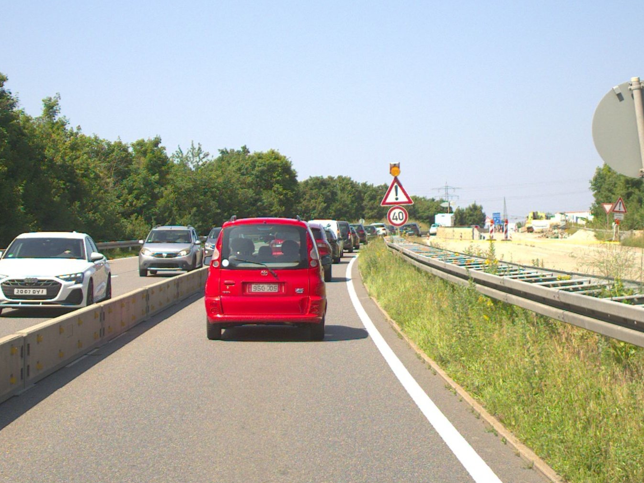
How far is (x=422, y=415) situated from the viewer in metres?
13.4

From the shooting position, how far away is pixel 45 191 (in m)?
73.6

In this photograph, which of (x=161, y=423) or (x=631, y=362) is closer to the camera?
(x=161, y=423)

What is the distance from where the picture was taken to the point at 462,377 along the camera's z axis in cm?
1608

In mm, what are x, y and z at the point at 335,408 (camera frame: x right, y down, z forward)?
(112, 1419, 14039)

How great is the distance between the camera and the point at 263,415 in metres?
13.4

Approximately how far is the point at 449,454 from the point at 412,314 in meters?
14.3

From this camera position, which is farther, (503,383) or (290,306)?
(290,306)

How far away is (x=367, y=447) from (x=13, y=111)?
61.1m

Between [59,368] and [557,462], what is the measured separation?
22.0ft

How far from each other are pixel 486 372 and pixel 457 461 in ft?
15.9

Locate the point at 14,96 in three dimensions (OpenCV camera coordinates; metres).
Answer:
(-13.38, -6.26, 71.24)

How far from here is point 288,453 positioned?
448 inches

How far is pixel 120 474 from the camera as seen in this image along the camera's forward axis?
10.1 metres

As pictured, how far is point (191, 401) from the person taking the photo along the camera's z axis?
14.3 metres

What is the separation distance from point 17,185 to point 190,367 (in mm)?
47800

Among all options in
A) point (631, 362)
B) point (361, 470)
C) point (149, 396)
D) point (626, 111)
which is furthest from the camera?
point (149, 396)

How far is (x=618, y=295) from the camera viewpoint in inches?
577

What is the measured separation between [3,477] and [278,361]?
29.0 feet

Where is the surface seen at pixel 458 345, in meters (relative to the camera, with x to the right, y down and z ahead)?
(1.56, 1.18, 18.82)

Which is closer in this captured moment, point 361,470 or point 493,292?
point 361,470

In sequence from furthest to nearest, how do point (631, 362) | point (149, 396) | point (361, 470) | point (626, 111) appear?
point (149, 396), point (631, 362), point (626, 111), point (361, 470)

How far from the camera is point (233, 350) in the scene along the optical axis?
20.1 meters
